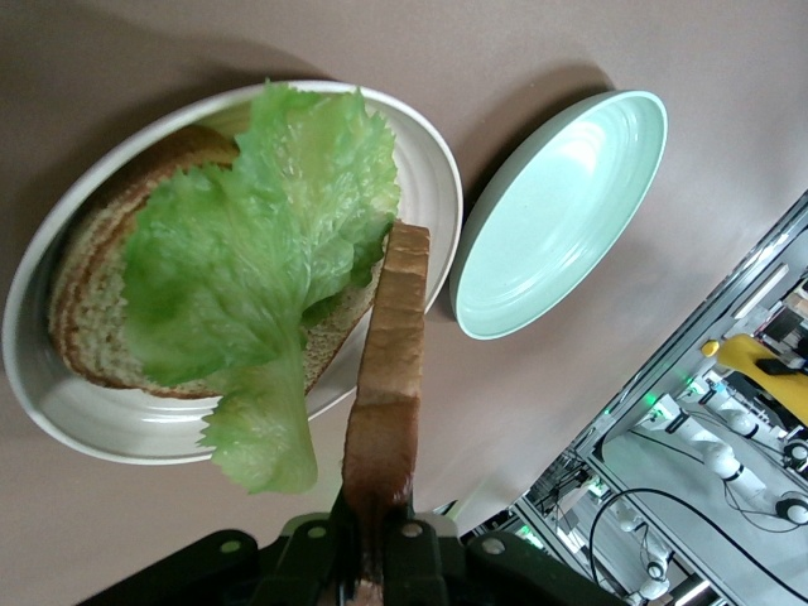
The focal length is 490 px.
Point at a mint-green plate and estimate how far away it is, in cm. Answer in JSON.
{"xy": [562, 198], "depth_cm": 35.6}
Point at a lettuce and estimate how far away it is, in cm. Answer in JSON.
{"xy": [243, 253], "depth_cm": 14.0}
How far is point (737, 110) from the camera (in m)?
0.47
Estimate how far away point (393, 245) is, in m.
0.17
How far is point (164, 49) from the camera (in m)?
0.15
